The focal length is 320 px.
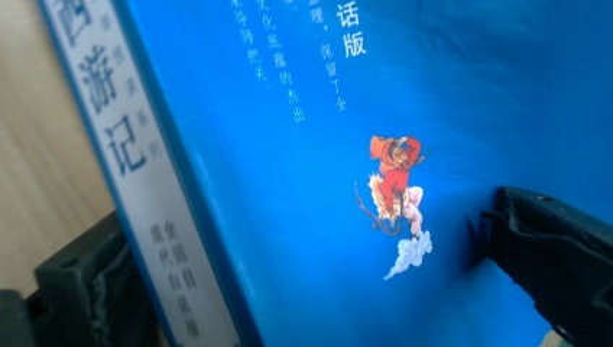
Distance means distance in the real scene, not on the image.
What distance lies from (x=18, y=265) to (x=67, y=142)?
35mm

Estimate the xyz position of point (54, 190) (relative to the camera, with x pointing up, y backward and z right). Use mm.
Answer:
(-5, -83, -67)

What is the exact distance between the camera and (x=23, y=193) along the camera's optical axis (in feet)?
0.258

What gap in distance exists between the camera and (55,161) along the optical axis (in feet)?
0.281

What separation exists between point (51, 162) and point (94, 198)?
0.014m

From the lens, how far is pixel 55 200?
0.083 meters

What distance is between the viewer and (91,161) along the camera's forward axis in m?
0.092

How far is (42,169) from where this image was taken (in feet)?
0.272

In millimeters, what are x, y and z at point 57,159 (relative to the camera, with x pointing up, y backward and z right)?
(4, -86, -69)

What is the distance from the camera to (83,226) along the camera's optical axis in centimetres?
8.4

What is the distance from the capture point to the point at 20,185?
7.9 centimetres

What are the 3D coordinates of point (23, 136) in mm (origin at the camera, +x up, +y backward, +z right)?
(10, -83, -75)

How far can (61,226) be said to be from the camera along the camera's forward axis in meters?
0.081

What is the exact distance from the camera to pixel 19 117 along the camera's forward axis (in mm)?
84
